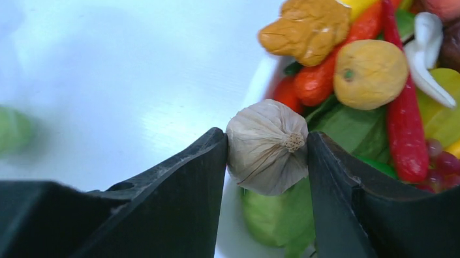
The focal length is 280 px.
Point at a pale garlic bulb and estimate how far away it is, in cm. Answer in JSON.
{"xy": [265, 150], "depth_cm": 12.9}
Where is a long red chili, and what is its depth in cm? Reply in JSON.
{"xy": [402, 108], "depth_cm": 24.0}
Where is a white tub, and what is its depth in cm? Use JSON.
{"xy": [229, 222], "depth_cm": 23.7}
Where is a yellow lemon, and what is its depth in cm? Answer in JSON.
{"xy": [368, 72], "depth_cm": 22.5}
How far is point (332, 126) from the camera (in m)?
0.26
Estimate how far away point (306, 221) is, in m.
0.24
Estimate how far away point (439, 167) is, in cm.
23.0
